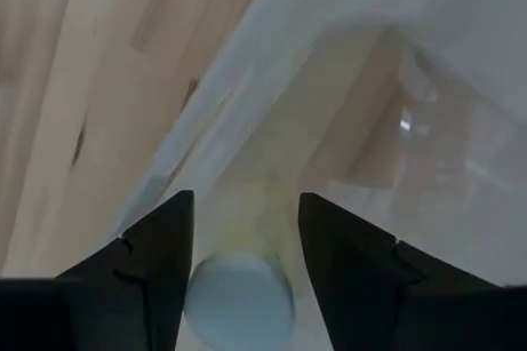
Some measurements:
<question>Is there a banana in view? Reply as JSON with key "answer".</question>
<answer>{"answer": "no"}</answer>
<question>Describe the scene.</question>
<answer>Two black gripper fingers reach in from the bottom of a dim, blurry view, with a pale, round-ended object between them. Around it is a translucent, whitish container. A light wooden surface with darker streaks shows at the upper left.</answer>
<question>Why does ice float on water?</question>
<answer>Ice is less dense than liquid water because water expands as it freezes.</answer>
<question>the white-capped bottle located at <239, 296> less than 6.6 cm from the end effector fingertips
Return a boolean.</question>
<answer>True</answer>
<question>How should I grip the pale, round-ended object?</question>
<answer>Gently, from both sides.</answer>
